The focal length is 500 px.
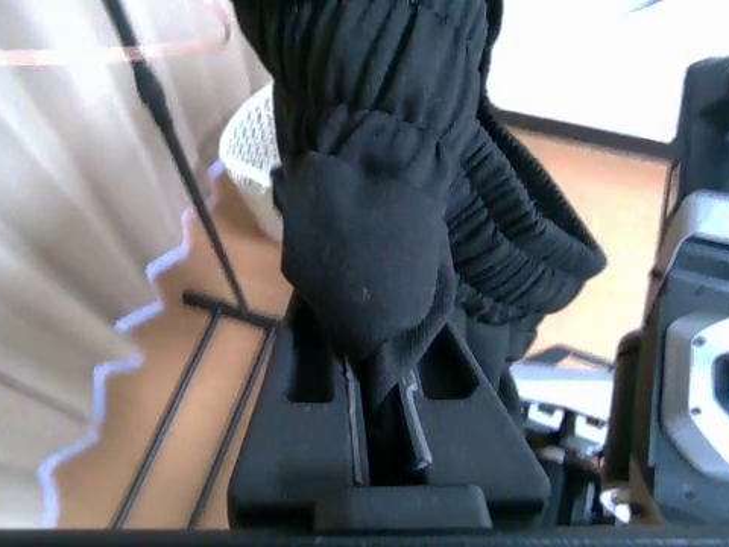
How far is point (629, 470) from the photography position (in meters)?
0.437

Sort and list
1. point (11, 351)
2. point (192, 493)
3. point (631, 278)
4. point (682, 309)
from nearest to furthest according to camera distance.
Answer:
1. point (682, 309)
2. point (11, 351)
3. point (192, 493)
4. point (631, 278)

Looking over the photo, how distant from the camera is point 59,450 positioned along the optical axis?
1109 millimetres

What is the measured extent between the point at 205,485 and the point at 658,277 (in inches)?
41.59

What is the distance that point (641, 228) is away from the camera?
1521 millimetres

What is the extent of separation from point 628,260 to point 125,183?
1.364m

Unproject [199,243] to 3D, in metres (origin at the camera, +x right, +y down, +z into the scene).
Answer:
(-0.506, -0.092, 1.476)

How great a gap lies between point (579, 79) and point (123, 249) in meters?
1.393

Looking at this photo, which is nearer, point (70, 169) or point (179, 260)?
point (70, 169)

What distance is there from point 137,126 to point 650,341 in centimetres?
106.5

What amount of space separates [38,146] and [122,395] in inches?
27.70

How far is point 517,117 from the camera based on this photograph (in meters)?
1.692

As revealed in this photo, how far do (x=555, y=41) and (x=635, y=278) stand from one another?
71.4 cm

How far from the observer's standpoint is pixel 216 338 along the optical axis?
1.345m

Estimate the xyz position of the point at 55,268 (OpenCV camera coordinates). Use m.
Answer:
(-0.626, -0.011, 0.943)

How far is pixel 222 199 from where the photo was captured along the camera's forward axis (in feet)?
5.170

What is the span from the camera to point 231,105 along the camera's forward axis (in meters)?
1.490

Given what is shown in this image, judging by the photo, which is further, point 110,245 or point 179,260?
point 179,260

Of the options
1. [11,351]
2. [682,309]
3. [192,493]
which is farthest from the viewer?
[192,493]

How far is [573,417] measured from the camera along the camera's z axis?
3.360 ft

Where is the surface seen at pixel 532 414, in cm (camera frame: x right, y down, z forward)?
(34.1, 28.8, 103.8)

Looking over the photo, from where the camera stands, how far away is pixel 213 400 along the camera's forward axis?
1.256 meters

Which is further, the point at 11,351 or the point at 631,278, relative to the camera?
the point at 631,278
